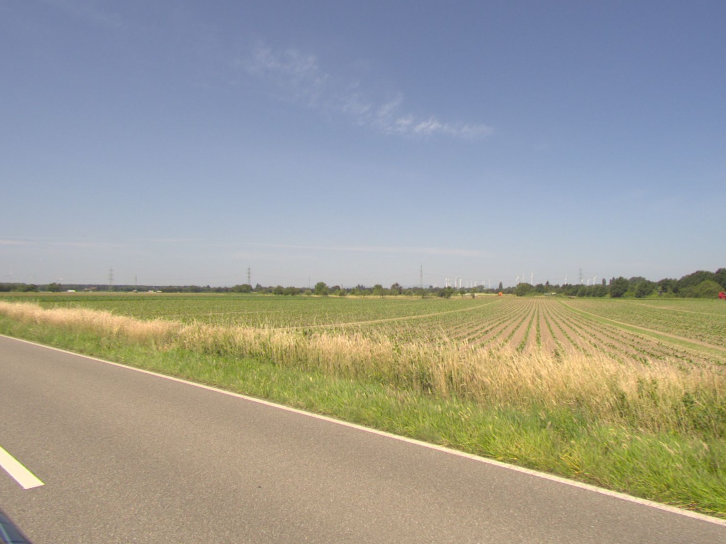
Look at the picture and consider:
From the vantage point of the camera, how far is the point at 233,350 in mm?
11310

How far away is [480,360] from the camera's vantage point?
1429 cm

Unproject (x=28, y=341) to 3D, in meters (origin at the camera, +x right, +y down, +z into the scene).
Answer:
(-9.88, 2.01, 15.41)

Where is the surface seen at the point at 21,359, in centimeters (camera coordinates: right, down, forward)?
(-728, 182, 1111)

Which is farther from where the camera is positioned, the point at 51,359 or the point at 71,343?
the point at 71,343

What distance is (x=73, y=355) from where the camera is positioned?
11925 millimetres

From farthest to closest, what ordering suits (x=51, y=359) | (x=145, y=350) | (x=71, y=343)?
(x=71, y=343)
(x=145, y=350)
(x=51, y=359)

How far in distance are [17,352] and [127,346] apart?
94.5 inches

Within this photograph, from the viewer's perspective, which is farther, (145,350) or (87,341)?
(87,341)

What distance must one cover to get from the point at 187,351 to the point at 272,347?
280 cm

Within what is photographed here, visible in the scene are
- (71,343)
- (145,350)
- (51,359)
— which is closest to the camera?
(51,359)

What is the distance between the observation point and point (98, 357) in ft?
38.1

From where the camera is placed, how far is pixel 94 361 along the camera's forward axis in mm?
10879

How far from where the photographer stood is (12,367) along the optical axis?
991 cm

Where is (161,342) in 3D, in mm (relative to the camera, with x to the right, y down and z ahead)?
(-5599, 1904, 14263)

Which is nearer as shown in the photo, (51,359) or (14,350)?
(51,359)

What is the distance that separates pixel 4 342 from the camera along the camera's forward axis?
15.2 metres

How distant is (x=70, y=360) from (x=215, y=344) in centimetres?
295

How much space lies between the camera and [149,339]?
45.3 ft

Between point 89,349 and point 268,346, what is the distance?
4858mm

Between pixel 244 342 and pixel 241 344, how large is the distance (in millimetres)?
83

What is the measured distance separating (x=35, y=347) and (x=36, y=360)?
3248 mm

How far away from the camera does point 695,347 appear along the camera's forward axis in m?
22.6
